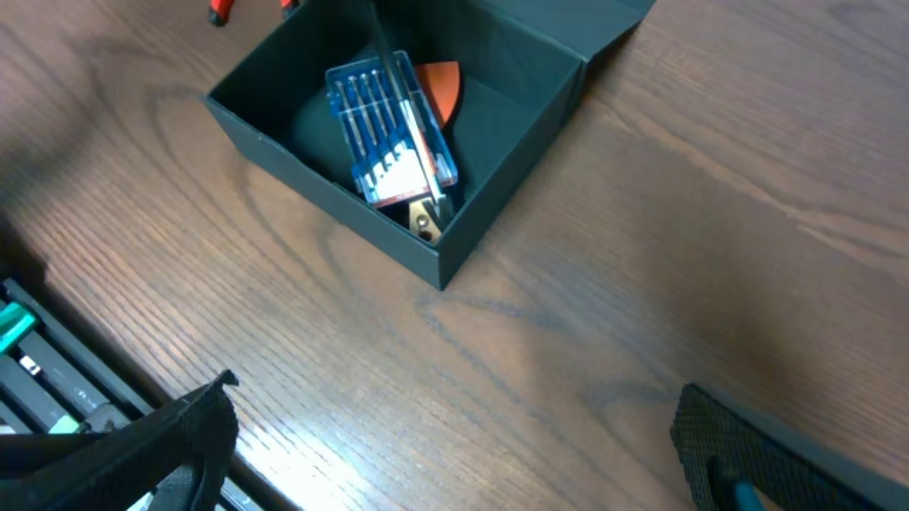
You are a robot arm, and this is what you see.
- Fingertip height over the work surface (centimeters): 23.0
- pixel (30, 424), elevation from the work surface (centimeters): 1.8
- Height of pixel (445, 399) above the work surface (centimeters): 0.0
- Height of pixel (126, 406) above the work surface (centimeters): 1.7
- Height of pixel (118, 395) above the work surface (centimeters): 1.8
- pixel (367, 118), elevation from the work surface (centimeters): 2.7
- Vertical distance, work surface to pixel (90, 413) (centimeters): 2.0
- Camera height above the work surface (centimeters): 33.1
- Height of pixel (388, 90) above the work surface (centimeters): 3.0
